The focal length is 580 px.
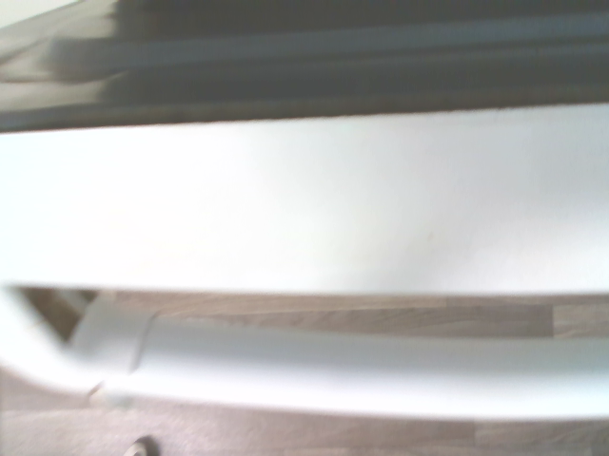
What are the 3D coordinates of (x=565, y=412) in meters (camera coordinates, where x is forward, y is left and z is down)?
(0.181, -0.081, 0.059)

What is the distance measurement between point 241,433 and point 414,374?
0.73m

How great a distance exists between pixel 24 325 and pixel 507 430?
0.82 metres

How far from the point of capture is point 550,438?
84.1 cm

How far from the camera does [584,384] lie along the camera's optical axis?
18.1 cm

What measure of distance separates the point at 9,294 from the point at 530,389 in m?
0.16

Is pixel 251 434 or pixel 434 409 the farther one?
pixel 251 434

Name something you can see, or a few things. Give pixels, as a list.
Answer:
- oven [304,203]

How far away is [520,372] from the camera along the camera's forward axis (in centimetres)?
18.3

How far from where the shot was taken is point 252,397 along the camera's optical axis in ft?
0.60

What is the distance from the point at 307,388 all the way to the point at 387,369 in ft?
0.09

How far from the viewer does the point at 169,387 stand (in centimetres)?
18.1

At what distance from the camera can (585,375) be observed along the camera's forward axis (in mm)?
182

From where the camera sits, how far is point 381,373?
7.20 inches

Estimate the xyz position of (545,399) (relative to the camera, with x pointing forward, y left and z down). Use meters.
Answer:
(0.181, -0.074, 0.055)

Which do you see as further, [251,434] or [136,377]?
[251,434]

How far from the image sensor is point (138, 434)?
85.7 centimetres
